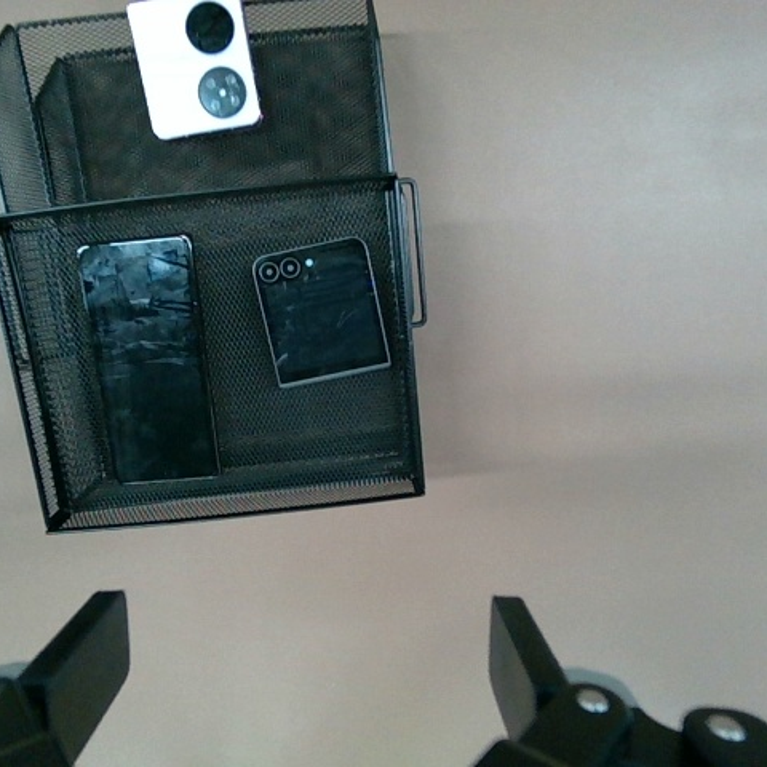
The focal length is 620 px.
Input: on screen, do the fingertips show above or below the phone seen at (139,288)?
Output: below
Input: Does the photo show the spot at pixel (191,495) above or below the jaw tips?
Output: above
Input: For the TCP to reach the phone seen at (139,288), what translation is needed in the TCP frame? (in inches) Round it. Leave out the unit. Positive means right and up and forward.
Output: (-5, 4, 9)
